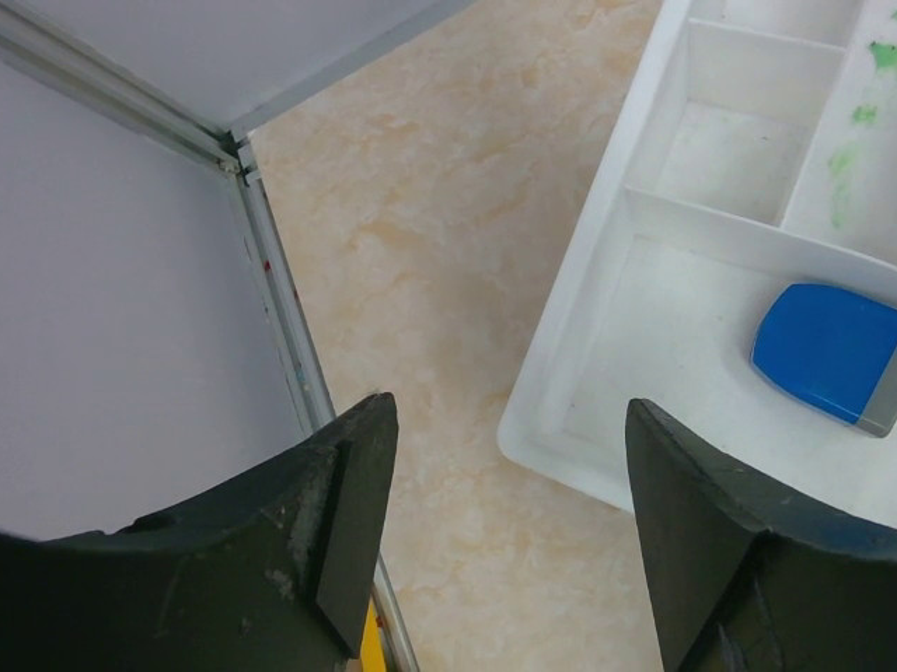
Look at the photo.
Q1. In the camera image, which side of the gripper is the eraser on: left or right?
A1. right

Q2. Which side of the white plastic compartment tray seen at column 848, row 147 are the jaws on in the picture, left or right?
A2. left

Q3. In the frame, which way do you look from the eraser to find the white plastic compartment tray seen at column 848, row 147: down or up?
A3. up

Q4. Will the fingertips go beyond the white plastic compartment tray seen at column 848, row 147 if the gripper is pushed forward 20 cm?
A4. yes

